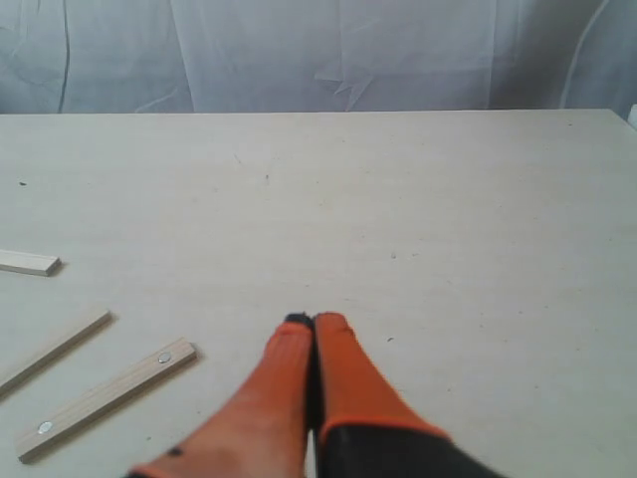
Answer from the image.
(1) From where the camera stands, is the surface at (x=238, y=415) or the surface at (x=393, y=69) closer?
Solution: the surface at (x=238, y=415)
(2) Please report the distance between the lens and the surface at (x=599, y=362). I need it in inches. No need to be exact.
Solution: 13 inches
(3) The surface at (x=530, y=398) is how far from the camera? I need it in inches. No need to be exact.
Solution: 12 inches
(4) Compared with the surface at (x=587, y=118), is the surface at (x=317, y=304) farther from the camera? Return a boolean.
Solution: false
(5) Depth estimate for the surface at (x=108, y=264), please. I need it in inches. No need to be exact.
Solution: 17 inches
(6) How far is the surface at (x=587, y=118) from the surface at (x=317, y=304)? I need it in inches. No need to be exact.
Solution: 19 inches
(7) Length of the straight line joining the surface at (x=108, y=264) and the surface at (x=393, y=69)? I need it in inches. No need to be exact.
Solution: 21 inches
